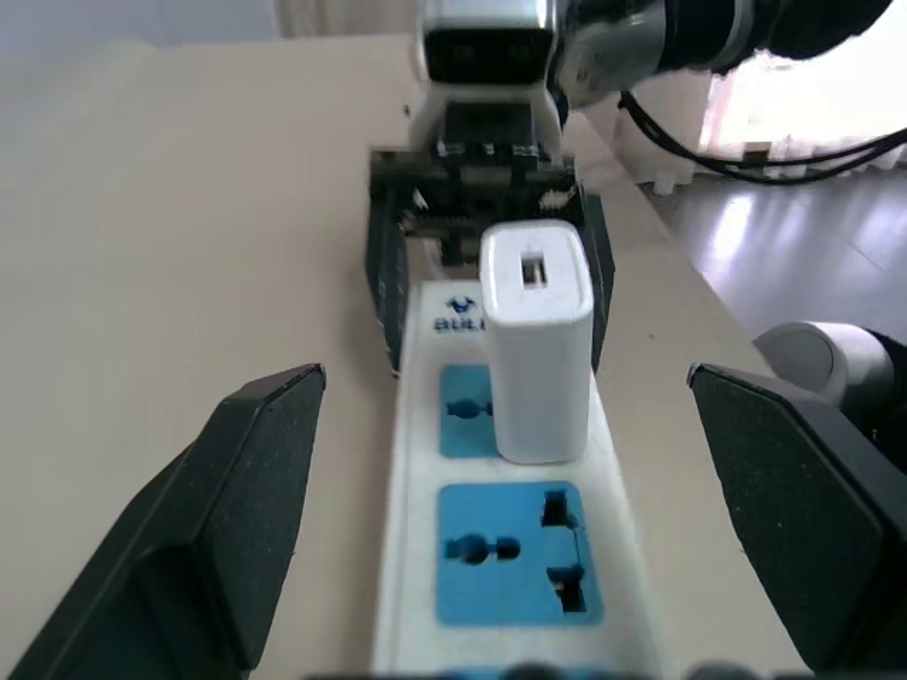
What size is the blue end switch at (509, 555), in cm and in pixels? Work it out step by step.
True span ≈ 3.2 cm
Edges: (438, 557), (590, 553)
Apparent span = √((590 - 438)² + (557 - 553)²) = 152 px
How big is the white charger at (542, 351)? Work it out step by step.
True span ≈ 5.7 cm
Edges: (531, 222), (553, 460)
Apparent span = √((553 - 531)² + (460 - 222)²) = 239 px
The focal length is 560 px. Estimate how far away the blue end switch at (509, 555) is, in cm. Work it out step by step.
Distance = focal length × true span / apparent span = 560 × 3.2 / 152 = 11.8 cm
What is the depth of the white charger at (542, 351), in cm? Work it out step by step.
Distance = focal length × true span / apparent span = 560 × 5.7 / 239 = 13.4 cm
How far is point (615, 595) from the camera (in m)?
0.11
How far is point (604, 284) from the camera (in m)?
0.18
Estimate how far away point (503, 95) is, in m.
0.19
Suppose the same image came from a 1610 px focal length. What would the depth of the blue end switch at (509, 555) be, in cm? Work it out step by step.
Distance = focal length × true span / apparent span = 1610 × 3.2 / 152 = 33.9 cm
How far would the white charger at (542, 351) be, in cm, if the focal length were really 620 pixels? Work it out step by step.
Distance = focal length × true span / apparent span = 620 × 5.7 / 239 = 14.8 cm
